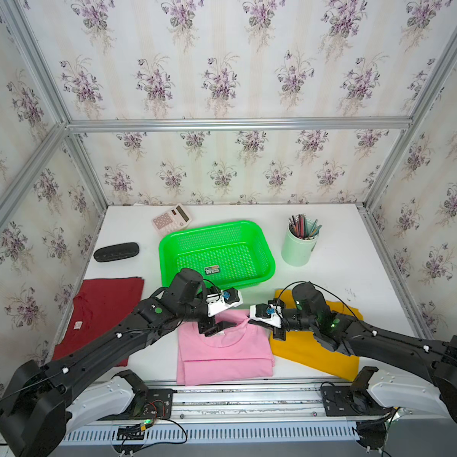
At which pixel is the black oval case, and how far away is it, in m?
(118, 251), 1.037 m
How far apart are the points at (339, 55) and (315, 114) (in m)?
0.186
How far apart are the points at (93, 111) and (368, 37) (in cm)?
89.2
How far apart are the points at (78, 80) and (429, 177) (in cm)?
118.0
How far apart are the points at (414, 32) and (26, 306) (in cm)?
135.6
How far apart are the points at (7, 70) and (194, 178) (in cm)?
65.0
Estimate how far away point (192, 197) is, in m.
1.245
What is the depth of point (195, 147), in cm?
107.7
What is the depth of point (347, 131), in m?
1.018
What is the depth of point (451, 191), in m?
0.848
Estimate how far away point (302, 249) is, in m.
0.980
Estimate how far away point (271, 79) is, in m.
0.886
